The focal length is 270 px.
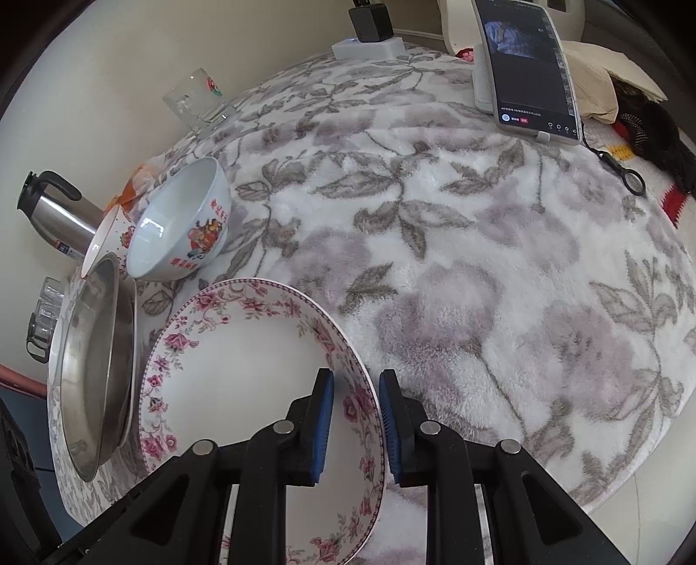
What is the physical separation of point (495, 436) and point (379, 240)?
4.92 inches

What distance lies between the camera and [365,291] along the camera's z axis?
0.147 meters

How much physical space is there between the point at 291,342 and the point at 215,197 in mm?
112

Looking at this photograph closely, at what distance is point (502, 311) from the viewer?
0.121m

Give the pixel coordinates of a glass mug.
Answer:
(198, 101)

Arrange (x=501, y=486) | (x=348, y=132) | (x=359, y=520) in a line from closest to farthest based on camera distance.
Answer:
(x=501, y=486) < (x=359, y=520) < (x=348, y=132)

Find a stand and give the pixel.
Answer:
(483, 81)

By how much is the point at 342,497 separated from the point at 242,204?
233mm

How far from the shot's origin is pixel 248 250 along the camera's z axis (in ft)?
0.620

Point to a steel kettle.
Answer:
(57, 217)

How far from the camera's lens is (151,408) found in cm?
14.6

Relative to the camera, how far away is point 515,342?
0.374ft

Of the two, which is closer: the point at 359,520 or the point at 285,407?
the point at 359,520

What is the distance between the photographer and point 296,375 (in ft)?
0.459

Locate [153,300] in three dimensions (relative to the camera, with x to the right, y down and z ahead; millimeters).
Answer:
(-203, -7, 218)

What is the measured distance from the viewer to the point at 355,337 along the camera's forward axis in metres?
0.141

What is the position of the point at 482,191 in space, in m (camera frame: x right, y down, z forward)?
(0.083, -0.074, 0.145)

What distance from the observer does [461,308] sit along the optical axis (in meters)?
0.128

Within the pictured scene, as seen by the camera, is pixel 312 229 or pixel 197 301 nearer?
pixel 197 301

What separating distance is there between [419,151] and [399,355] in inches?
5.78

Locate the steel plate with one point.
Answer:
(95, 370)

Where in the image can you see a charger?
(370,26)
